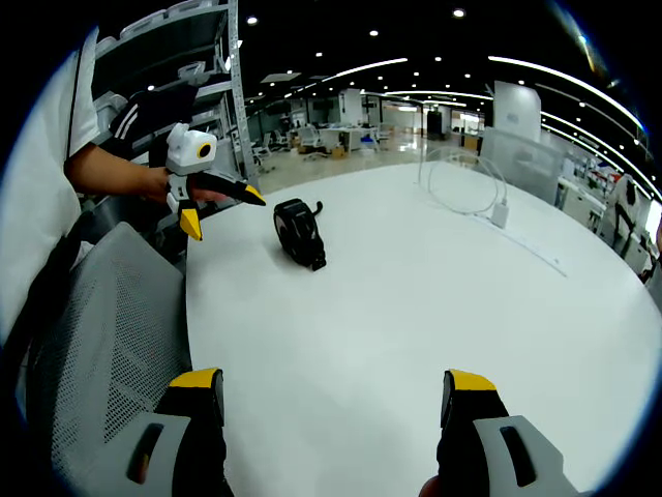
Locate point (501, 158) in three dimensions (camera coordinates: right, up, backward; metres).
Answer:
(0.867, 0.541, -0.794)

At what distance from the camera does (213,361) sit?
0.201 metres

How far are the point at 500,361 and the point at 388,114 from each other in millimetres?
6193

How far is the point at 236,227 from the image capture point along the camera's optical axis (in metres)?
0.466

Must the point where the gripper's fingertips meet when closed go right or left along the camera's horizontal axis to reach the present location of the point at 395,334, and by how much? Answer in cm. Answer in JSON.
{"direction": "right", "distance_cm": 6.1}

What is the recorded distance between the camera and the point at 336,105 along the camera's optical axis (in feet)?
16.039

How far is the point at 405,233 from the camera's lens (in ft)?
1.236

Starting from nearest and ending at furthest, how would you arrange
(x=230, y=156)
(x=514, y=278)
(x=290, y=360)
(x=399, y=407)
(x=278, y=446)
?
(x=278, y=446), (x=399, y=407), (x=290, y=360), (x=514, y=278), (x=230, y=156)

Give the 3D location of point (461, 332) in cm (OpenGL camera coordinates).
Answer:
(14.3, -7.8, -20.7)

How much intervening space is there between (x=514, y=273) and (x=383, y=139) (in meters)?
5.341

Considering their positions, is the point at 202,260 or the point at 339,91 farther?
the point at 339,91

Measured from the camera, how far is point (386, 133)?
4.576m

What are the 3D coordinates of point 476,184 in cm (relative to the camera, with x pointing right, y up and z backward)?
(49.1, 27.0, -60.6)

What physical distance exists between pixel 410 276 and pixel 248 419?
0.258m

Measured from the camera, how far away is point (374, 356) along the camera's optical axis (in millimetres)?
200

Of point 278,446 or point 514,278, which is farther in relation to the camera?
point 514,278

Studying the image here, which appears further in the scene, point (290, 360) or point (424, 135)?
point (424, 135)

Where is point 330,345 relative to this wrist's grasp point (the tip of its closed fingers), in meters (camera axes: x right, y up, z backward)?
(-0.008, -0.023, -0.091)

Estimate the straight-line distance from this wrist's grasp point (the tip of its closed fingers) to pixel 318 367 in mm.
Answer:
83

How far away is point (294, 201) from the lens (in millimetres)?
320

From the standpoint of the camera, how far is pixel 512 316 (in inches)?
8.21

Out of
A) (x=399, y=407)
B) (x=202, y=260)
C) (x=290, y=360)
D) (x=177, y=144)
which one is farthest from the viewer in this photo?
(x=202, y=260)

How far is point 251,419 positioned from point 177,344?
0.169 m

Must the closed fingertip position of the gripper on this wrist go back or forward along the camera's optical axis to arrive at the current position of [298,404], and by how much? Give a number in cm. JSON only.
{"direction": "forward", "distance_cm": 4.0}

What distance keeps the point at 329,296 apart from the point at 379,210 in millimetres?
264

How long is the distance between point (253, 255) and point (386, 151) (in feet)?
15.866

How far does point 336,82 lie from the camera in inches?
174.85
